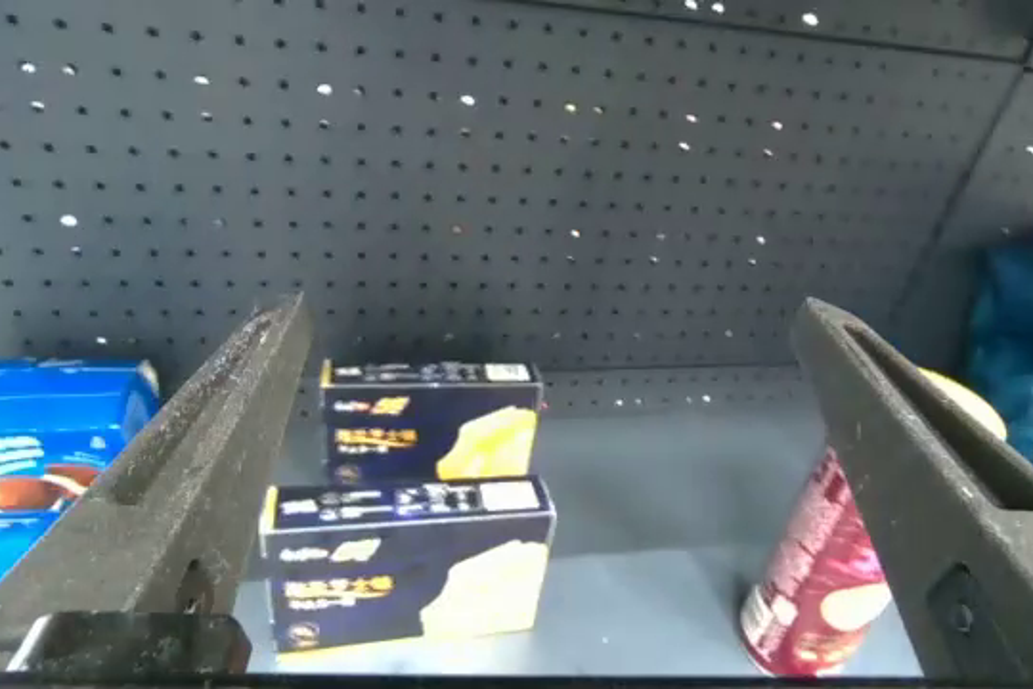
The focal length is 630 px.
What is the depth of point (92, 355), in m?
0.53
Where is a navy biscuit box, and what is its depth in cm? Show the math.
Pixel: (402, 561)
Edges: (268, 572), (547, 548)
Size in pixels = √((547 - 268)² + (572 - 548)²) = 280 px
Physical size ≈ 17.3 cm
Depth = focal length · physical size / size in pixels = 630 · 17.3 / 280 = 38.9 cm
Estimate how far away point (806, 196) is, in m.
0.58
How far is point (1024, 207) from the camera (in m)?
0.64
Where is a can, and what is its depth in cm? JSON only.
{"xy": [815, 603], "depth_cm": 40.0}
